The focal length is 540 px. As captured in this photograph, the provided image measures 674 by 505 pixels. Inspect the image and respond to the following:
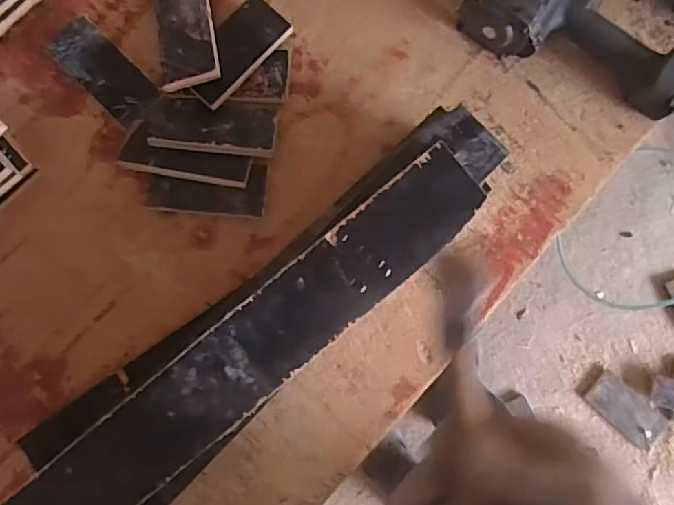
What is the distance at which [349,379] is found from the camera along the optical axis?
606 mm

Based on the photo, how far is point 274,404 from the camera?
594 mm

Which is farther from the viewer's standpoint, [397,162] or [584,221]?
[584,221]

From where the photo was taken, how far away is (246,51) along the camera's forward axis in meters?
0.606

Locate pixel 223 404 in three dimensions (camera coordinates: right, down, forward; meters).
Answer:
(-0.105, 0.140, 0.495)

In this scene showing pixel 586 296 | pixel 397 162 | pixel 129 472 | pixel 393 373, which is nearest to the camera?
pixel 129 472

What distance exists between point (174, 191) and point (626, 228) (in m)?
1.091

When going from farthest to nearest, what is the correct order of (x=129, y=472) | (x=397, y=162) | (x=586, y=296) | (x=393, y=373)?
(x=586, y=296) → (x=393, y=373) → (x=397, y=162) → (x=129, y=472)

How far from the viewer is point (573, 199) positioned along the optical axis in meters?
0.632

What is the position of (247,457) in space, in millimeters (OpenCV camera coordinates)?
(-98, 224, 590)

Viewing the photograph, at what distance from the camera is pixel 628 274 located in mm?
1266

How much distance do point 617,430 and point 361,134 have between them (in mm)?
1005

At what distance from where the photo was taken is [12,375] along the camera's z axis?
1.899 ft

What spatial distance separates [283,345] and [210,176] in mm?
215

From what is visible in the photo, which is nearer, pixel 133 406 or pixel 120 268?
pixel 133 406

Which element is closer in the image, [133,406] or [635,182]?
[133,406]

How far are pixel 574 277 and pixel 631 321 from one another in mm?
166

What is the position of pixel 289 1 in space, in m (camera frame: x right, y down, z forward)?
(-0.056, -0.295, 0.627)

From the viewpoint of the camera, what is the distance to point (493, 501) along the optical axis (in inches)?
11.52

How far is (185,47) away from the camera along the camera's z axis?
23.14 inches

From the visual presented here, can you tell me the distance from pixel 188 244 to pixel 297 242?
14.7 cm

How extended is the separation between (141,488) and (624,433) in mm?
1120

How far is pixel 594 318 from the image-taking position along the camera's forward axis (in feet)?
4.127
